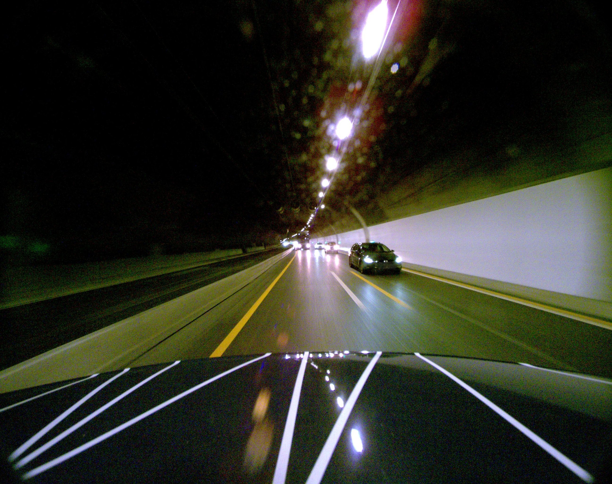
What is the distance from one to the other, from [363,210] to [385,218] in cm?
422

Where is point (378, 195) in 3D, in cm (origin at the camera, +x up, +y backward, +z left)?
(365, -1604, -529)

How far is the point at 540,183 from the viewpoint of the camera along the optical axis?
605 centimetres

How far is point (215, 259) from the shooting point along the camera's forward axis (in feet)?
71.0

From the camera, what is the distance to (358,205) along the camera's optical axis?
842 inches

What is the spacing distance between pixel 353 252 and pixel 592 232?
8418 mm

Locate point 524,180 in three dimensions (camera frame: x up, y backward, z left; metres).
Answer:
(1.88, -6.37, -6.44)

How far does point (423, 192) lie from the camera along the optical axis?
36.6 ft

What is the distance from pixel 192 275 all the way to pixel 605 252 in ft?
50.2

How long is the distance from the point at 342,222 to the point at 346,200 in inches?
420

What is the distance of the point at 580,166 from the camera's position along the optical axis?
5100 millimetres

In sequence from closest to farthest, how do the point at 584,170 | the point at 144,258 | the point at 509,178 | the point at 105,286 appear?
the point at 584,170 < the point at 509,178 < the point at 105,286 < the point at 144,258

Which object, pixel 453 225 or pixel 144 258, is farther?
pixel 144 258

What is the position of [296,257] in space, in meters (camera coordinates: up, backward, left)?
(-1.40, -22.94, 1.16)

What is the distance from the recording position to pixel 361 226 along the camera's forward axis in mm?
25451

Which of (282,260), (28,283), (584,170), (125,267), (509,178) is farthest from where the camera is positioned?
(282,260)

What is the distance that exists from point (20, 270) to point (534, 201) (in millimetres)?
16766

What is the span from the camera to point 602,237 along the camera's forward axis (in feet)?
16.4

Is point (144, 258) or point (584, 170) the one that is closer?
point (584, 170)

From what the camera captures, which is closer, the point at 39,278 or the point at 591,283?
the point at 591,283

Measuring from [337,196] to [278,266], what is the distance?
12239mm

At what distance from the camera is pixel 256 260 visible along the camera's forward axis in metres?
21.1

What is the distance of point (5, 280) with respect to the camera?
6984 millimetres
